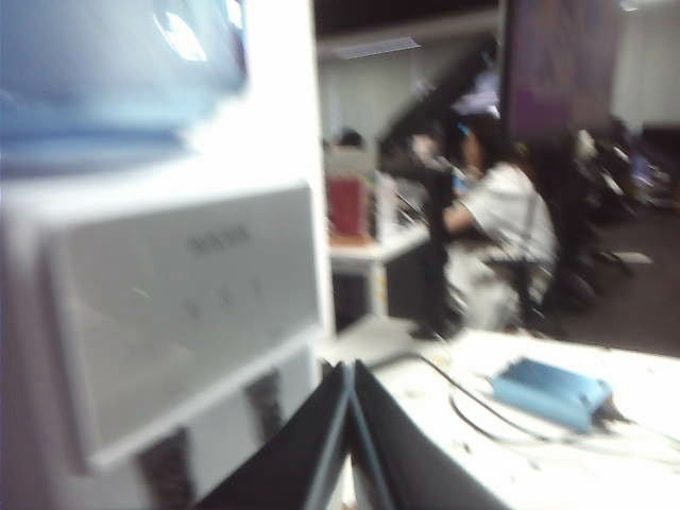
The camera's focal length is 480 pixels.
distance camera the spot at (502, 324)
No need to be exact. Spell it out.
Two hundred ten centimetres.

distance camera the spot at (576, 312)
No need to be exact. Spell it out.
Three hundred three centimetres.

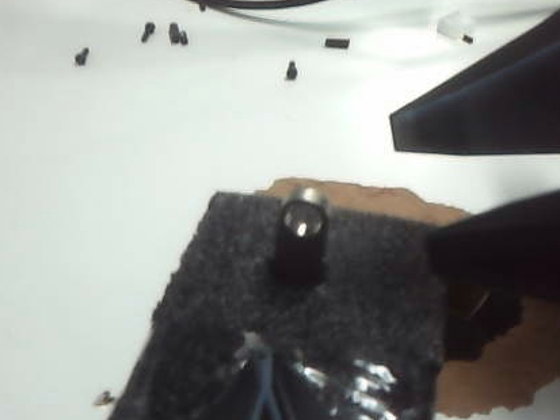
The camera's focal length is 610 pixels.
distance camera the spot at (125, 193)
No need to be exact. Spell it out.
Twenty-two centimetres.

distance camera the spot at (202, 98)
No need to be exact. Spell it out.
Twenty-seven centimetres.

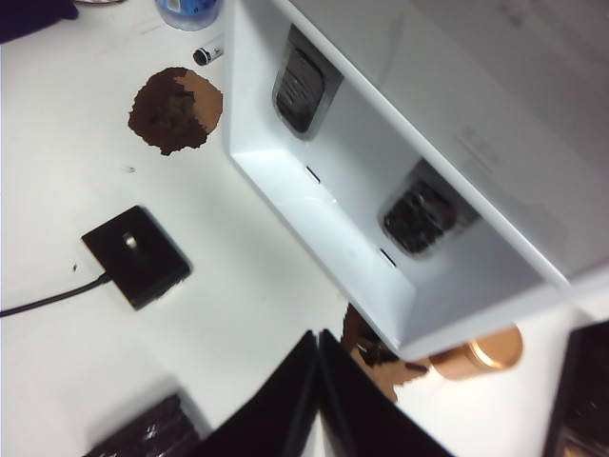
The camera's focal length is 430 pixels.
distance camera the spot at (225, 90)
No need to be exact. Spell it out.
Thirty-two centimetres.

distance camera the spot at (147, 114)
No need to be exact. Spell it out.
Thirty-nine centimetres.

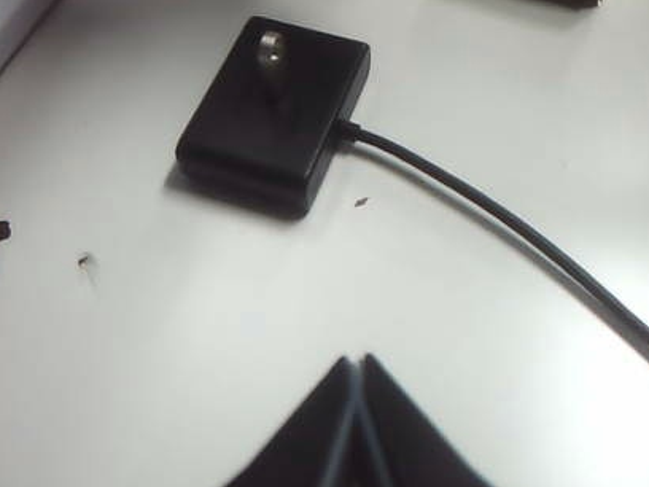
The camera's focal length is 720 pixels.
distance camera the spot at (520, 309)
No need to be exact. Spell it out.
Twenty-four centimetres.

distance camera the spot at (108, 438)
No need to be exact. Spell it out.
Twenty-three centimetres.

